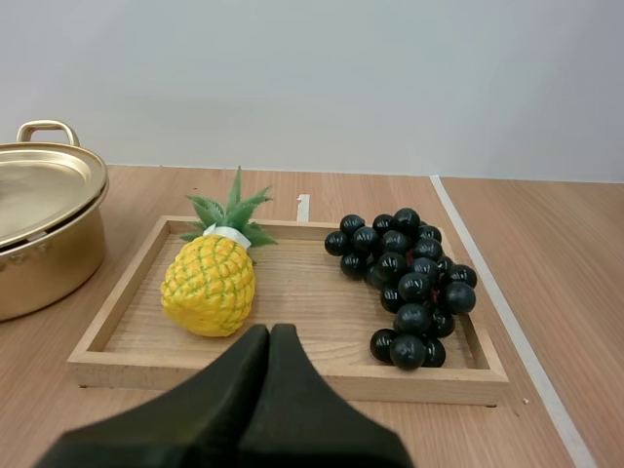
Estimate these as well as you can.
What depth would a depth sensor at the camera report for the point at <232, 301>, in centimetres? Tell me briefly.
The camera is 23.0 cm from the point at <232, 301>.
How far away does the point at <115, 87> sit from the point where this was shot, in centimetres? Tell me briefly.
Around 42.9 cm.
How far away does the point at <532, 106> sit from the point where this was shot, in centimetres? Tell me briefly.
43.1 cm or so.
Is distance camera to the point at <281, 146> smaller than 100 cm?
Yes.
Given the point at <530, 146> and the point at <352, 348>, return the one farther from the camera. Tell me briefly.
Farther: the point at <530, 146>
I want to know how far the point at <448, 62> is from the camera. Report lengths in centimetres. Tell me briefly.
40.6 cm from the camera.
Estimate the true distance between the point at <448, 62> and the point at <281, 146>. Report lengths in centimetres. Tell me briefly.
approx 21.0 cm
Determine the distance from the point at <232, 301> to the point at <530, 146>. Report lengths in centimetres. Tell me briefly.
Roughly 41.8 cm.
